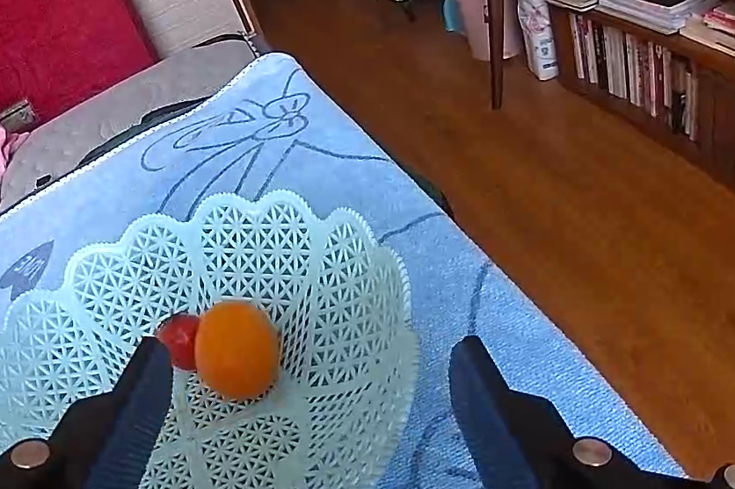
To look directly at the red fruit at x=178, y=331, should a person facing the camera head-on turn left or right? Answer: right
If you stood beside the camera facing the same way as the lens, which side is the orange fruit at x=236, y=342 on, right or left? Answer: left
